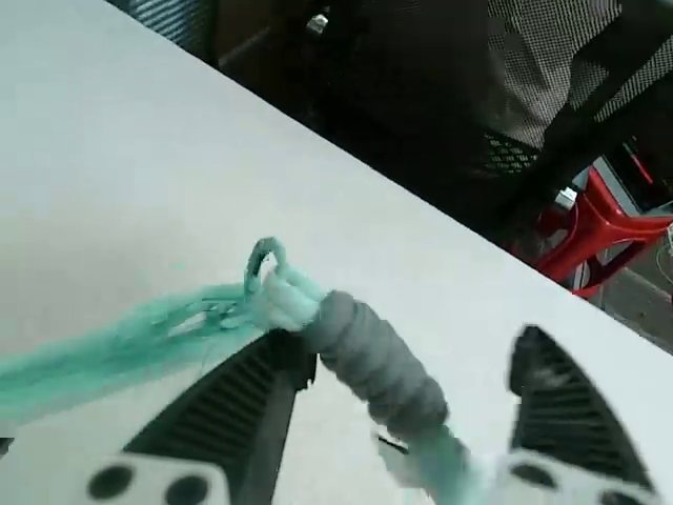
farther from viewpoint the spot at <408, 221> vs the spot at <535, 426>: The spot at <408, 221>
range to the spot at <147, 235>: 14.6 inches
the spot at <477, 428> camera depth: 14.9 inches
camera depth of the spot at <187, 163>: 16.4 inches
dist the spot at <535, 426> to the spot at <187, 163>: 15.4 inches
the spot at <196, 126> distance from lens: 17.4 inches
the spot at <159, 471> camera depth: 2.9 inches
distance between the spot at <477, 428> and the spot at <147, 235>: 11.9 inches
